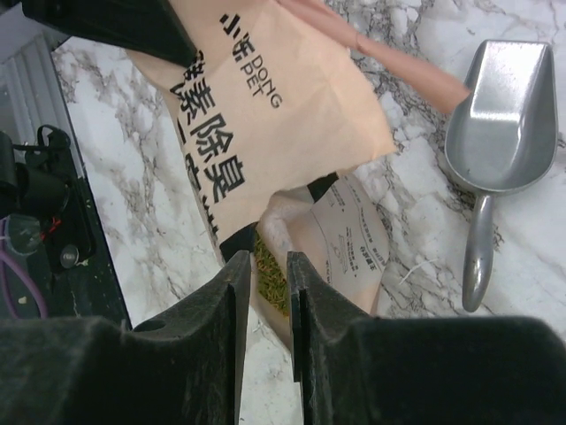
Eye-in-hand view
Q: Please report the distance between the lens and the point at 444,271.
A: 12.1 in
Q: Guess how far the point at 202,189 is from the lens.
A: 7.7 in
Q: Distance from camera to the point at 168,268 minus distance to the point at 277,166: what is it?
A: 8.6 in
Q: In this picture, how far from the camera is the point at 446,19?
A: 13.8 in
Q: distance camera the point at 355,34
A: 6.7 in
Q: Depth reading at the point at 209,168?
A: 7.7 in
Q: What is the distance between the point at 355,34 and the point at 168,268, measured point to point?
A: 12.6 in
